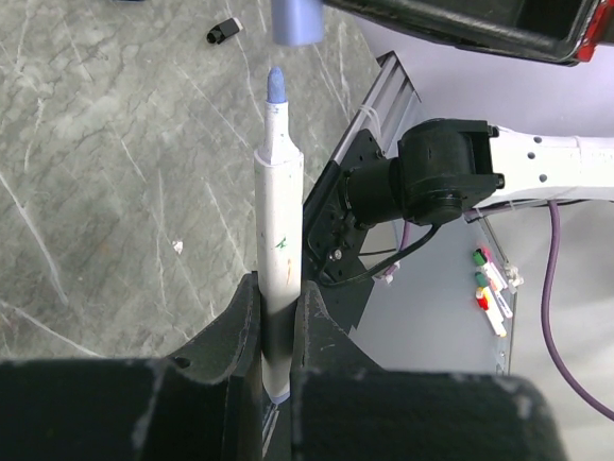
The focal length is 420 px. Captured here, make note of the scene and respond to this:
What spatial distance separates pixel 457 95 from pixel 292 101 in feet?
1.102

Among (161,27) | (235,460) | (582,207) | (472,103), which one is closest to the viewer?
(235,460)

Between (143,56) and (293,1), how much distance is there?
0.246 metres

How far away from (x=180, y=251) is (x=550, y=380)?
4.127 ft

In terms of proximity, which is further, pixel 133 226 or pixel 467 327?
pixel 467 327

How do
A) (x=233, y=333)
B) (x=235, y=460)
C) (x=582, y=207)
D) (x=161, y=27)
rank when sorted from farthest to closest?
1. (x=582, y=207)
2. (x=161, y=27)
3. (x=233, y=333)
4. (x=235, y=460)

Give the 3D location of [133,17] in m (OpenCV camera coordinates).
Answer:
(-0.126, -0.154, 0.300)

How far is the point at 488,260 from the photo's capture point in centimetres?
74.5

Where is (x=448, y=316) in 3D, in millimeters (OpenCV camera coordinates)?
(206, 125, 603)

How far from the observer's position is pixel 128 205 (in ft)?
0.888

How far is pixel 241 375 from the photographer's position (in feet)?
0.211

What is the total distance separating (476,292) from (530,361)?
0.613 m

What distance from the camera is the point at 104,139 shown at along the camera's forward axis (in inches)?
10.50

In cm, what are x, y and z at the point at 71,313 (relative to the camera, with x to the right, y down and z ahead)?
(-13.4, 4.7, 23.3)

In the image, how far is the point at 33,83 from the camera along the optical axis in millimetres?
241

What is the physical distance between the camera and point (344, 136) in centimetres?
48.7

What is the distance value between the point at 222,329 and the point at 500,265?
2.776 ft

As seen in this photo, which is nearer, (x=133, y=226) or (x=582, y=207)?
(x=133, y=226)

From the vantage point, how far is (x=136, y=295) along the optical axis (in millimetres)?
264

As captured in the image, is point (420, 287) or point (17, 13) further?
point (420, 287)

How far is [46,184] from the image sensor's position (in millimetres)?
236

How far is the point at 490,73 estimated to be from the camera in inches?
23.76

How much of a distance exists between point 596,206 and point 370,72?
0.531 m
